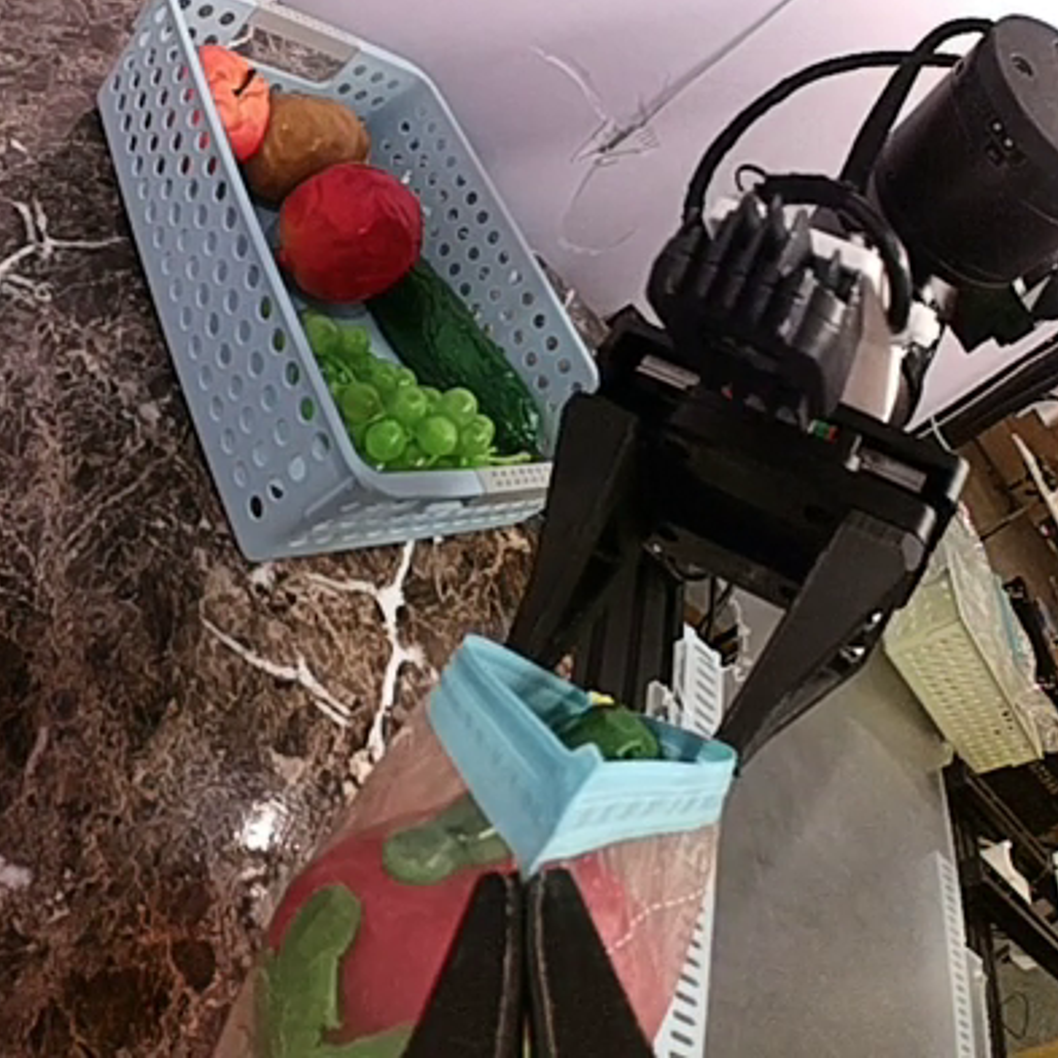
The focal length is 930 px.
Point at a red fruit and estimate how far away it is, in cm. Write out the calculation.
Location: (351, 224)
Endpoints: (281, 234), (421, 234)
Apparent span = 421 - 281 = 140 px
Actual span ≈ 7.0 cm
Depth = focal length · actual span / apparent span = 930 · 7.0 / 140 = 46.5 cm
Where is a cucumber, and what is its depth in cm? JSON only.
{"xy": [424, 316], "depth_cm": 49.5}
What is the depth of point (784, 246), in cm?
15.4
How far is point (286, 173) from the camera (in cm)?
47.1
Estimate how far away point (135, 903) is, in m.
0.240
